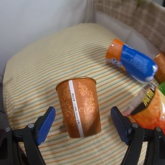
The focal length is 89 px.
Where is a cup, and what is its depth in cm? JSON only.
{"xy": [79, 107], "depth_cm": 11.1}
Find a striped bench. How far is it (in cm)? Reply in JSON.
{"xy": [30, 69], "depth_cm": 22.1}
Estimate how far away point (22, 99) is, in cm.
17.7
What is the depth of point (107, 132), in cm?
14.4
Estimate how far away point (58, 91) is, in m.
0.13
